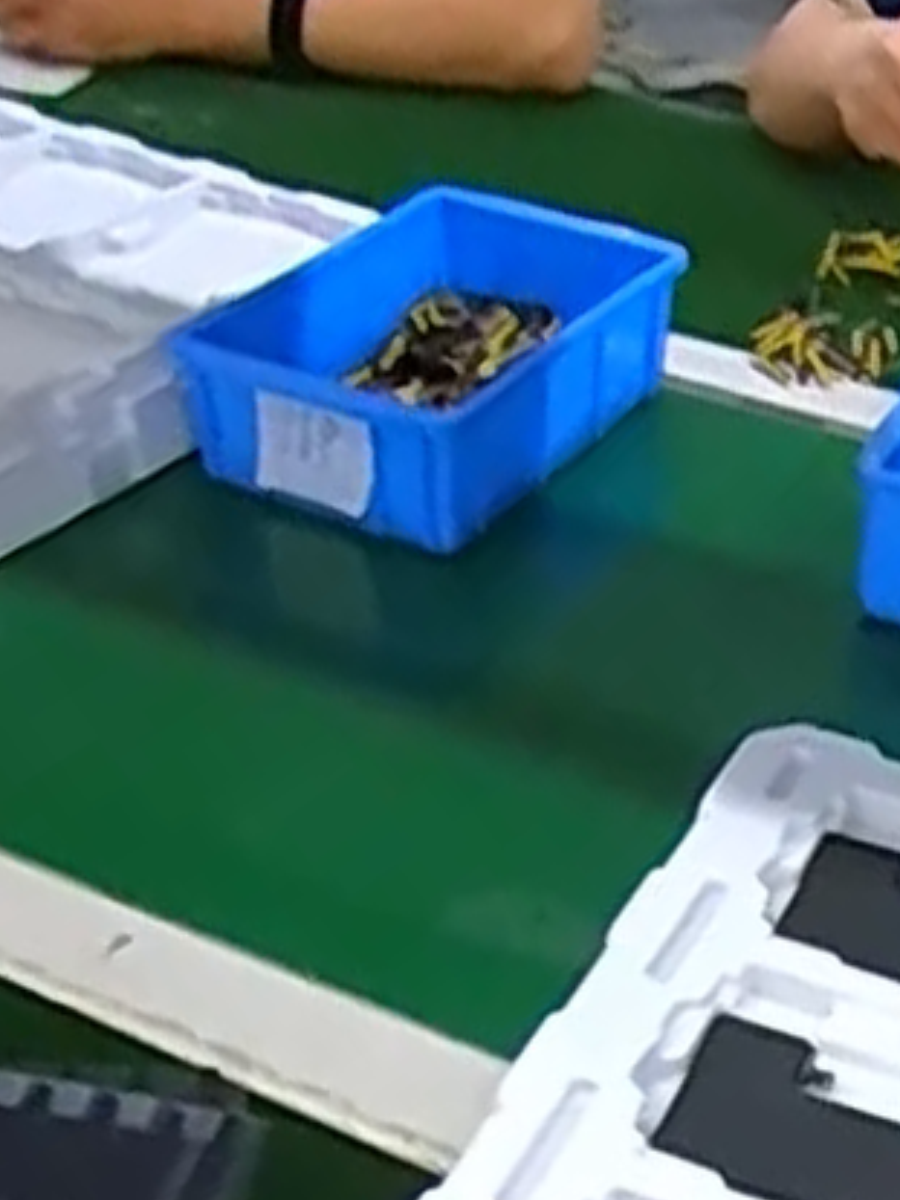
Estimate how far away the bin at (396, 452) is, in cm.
79.8
